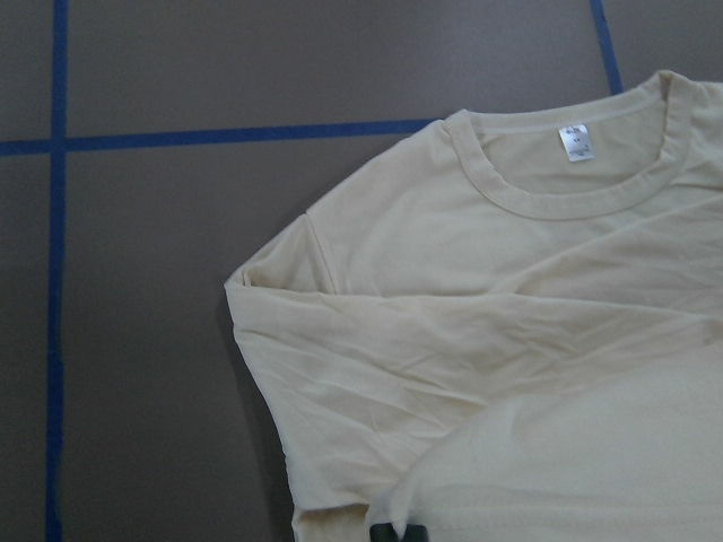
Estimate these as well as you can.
Q: Which one is less deep in the scene, point x=319, y=452 or point x=151, y=24?
A: point x=319, y=452
Q: Straight-line distance, point x=319, y=452 to point x=271, y=137? Measure in cm. Leave out the unit.
A: 21.4
Q: Please report the distance between the lens and point x=376, y=351. Measure in cm. Leave out the unit.
A: 34.2
Q: Along the viewing direction, how far away is point x=397, y=461? Measure in cm. Leave out the unit.
A: 32.8
Q: Where along the depth axis is point x=703, y=112, counting from the camera? Measure in cm. Leave out the unit.
A: 38.2
